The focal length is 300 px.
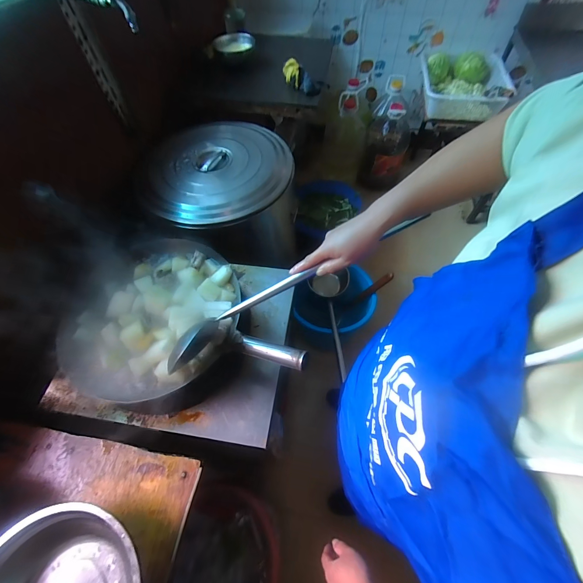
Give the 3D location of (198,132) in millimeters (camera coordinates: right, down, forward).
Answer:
(-327, -561, 1043)

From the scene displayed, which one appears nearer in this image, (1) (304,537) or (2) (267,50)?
(1) (304,537)

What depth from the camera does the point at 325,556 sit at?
51.7 cm

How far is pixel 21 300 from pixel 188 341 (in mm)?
276

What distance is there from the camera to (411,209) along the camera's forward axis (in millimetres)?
413

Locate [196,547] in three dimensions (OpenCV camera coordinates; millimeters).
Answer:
(-269, 727, 839)

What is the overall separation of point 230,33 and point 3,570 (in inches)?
63.86

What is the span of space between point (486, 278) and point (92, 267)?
677 millimetres

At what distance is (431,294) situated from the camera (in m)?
0.278

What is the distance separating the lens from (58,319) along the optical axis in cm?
51.6

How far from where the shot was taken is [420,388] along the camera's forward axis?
0.219 m

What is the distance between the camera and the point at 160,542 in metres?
0.448

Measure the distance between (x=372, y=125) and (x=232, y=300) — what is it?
5.448ft

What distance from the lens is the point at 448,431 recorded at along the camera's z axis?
18.8 cm

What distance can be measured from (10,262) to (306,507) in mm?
1187

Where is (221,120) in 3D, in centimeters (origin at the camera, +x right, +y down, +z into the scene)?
(-26.5, -64.9, 112.3)

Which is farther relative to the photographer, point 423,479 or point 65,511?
point 65,511

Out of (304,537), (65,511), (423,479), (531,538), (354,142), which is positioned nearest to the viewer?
(531,538)

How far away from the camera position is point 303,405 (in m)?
1.275

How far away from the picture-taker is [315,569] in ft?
3.279

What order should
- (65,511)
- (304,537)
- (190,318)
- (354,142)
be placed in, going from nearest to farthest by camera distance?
(65,511)
(190,318)
(304,537)
(354,142)

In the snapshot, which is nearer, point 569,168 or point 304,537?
point 569,168

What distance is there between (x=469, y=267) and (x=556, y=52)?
1923 mm
